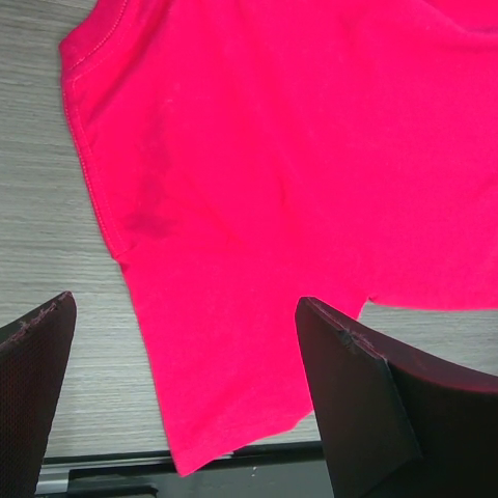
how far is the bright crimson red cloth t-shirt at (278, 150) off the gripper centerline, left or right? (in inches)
right by 2.6 in

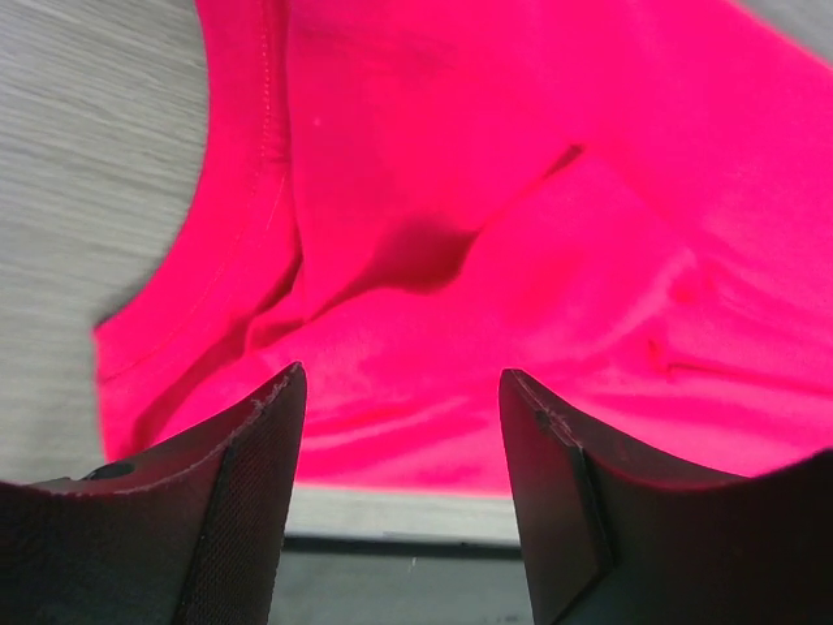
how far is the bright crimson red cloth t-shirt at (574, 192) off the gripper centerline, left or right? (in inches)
right by 2.6 in

